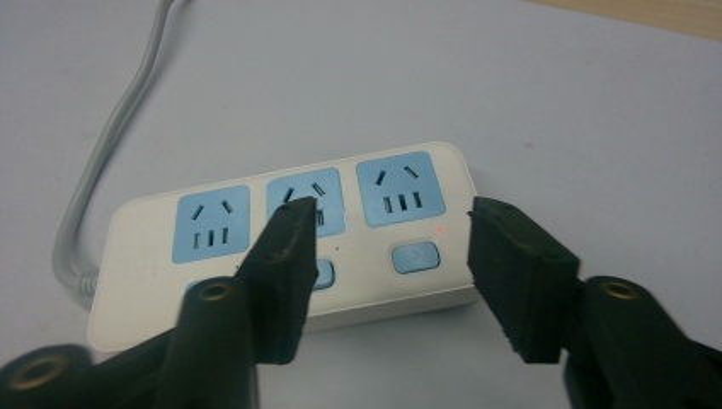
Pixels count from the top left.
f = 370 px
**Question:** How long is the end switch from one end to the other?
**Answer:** 1.8 centimeters.

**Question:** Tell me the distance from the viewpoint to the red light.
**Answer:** 14.9 centimeters.

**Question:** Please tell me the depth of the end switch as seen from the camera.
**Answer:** 14.5 centimeters.

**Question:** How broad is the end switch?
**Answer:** 1.1 centimeters.

